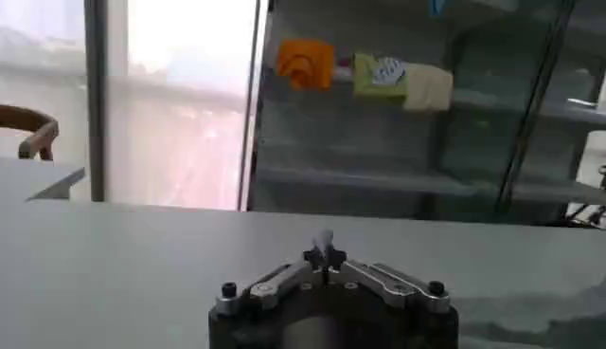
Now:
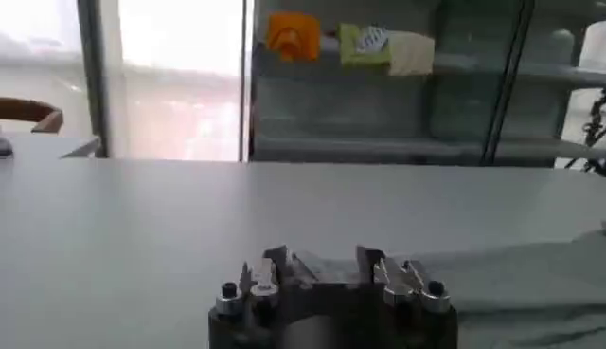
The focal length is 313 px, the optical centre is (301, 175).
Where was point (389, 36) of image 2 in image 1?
[406, 68]
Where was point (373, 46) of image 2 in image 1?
[389, 78]
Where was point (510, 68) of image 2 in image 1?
[532, 108]
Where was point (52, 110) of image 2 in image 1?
[47, 121]
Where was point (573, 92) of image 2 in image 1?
[590, 134]
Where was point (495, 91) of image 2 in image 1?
[515, 132]
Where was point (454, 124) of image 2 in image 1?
[468, 162]
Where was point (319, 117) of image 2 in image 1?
[326, 144]
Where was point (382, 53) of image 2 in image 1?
[397, 86]
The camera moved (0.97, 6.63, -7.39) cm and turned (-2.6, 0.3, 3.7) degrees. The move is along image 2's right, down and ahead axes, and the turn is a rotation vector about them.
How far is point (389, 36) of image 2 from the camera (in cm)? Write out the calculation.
In image 1: (406, 68)
Lens distortion: small
Without the rotation = (406, 68) rotated by (2.6, -0.3, -3.7) degrees = (398, 45)
Shift in x = 398 − 389 = 9 px, too small to triangulate
Estimated depth ≈ 112.1 cm
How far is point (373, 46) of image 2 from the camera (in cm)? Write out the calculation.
In image 1: (389, 78)
Lens distortion: small
Without the rotation = (389, 78) rotated by (2.6, -0.3, -3.7) degrees = (382, 57)
Shift in y = 57 − 46 = 11 px
Pixels from centre = 57 − 175 = -118 px
Depth = (focal length × move down − pixels from centre × move ahead) ÷ shift = (313 × 6.63 − (-118) × (-7.39)) ÷ 11 = (2075.19 − 872.02) ÷ 11 = 1203.17 ÷ 11 = 109.4 cm
